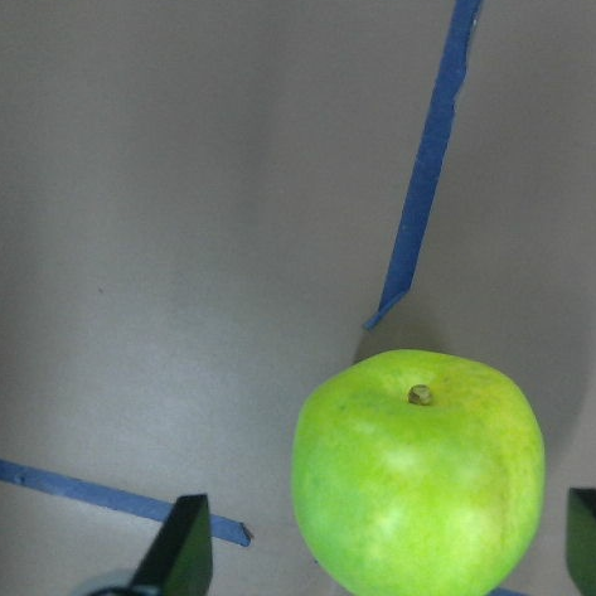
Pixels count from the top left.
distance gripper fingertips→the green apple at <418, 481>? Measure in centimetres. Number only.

1.1

